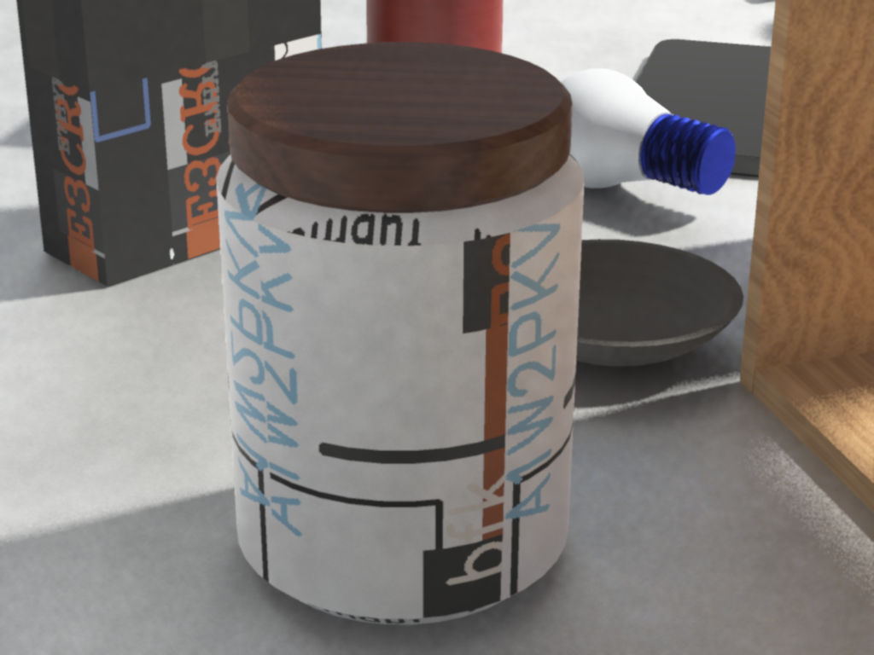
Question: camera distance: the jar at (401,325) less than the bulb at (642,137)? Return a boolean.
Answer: True

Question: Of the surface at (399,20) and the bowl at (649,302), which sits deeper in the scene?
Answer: surface at (399,20)

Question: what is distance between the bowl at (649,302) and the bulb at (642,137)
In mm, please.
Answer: 92

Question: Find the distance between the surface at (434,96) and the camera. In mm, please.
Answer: 370

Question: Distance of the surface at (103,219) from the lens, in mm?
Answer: 554

